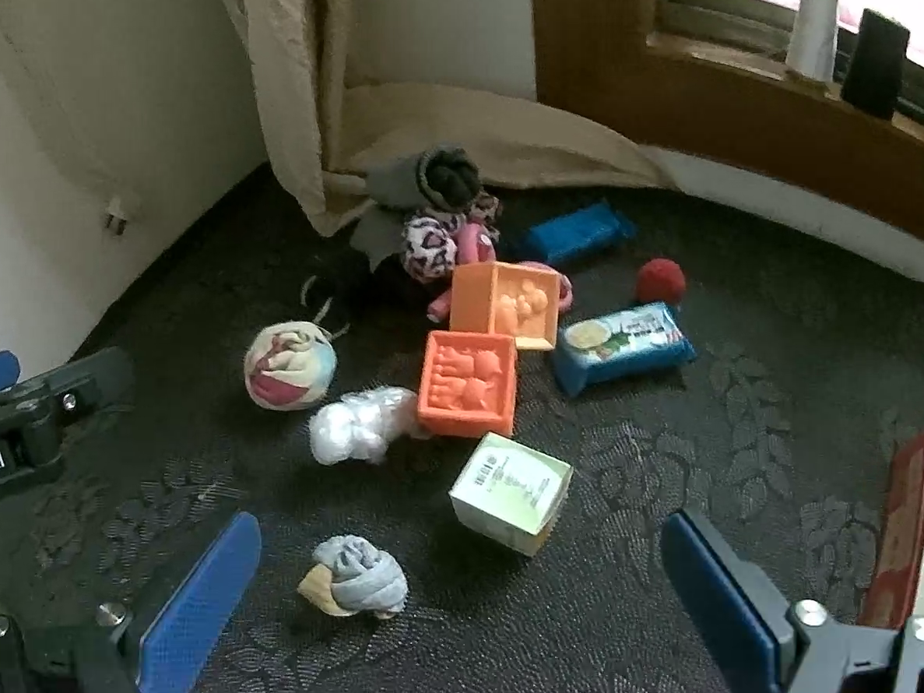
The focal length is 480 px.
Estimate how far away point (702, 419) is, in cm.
30.1
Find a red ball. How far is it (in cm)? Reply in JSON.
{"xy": [660, 281], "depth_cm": 34.0}
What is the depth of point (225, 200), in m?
0.557
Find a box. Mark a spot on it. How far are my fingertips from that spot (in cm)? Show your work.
Where the fingertips would meet: pixel (462, 502), depth ≈ 12.9 cm
Box: pixel (508, 492), depth ≈ 24.2 cm
Ahead = object depth - fingertip depth = 24.2 - 12.9 = 11.3 cm
Right of the fingertips ≈ 2.5 cm
Down from the fingertips ≈ 2.6 cm
Distance = √(ahead² + right² + down²) = √(11.3² + 2.5² + 2.6²) = 11.9 cm
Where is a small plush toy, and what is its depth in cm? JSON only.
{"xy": [288, 365], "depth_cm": 31.9}
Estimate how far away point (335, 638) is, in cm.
24.0
